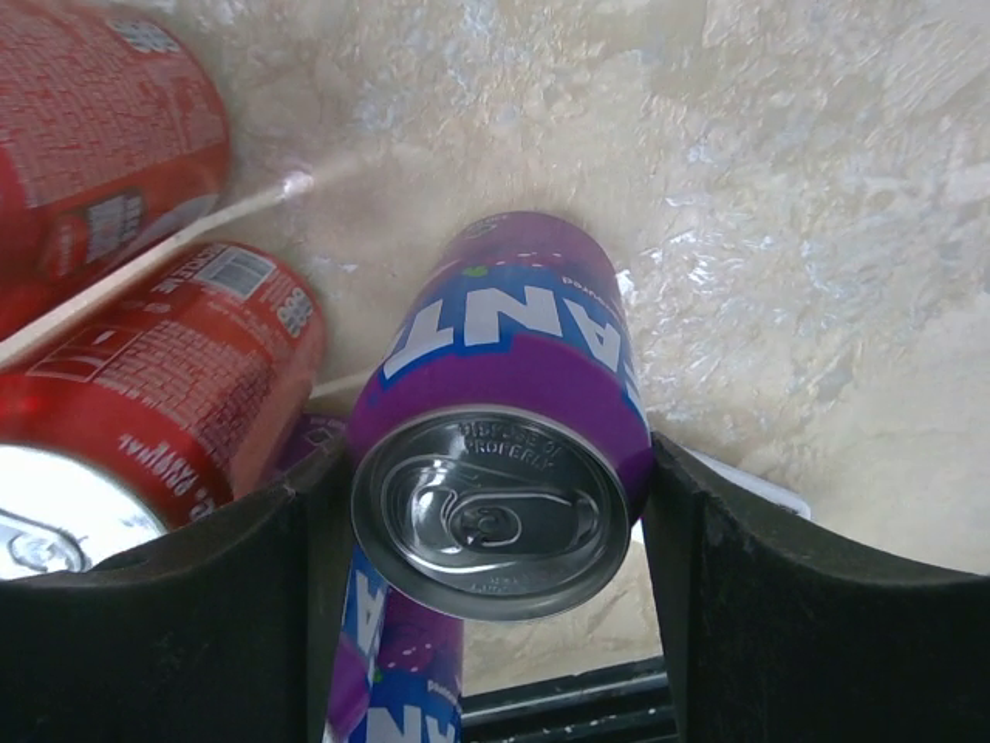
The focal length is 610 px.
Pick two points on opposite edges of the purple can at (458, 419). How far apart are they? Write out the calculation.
Real size ~ 5.8 cm
Edge pixels: (348, 427), (640, 407)
Apparent size = sqrt((640 - 348)**2 + (427 - 407)**2) = 293 px
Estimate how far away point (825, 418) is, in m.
0.246
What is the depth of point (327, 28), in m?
0.176
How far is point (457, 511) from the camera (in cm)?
11.4
